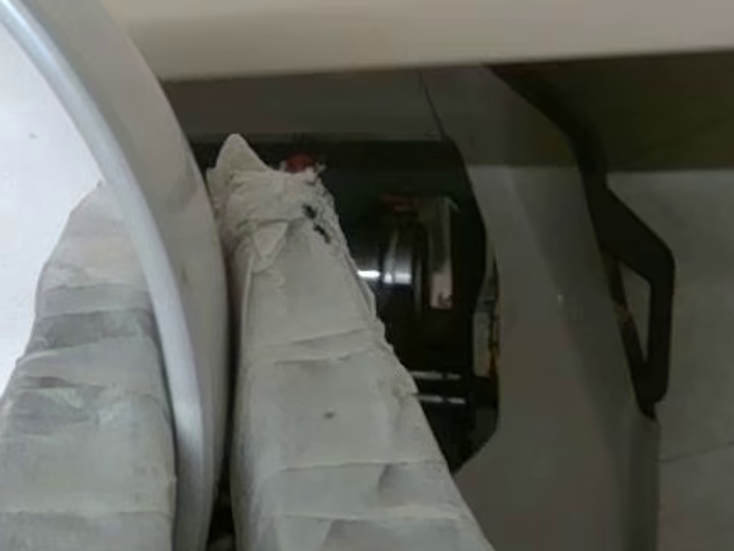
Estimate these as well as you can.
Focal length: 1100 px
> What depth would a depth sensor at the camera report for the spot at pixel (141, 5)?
249 millimetres
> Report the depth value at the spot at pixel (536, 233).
893 millimetres
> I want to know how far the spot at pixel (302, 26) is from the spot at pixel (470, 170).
651 millimetres
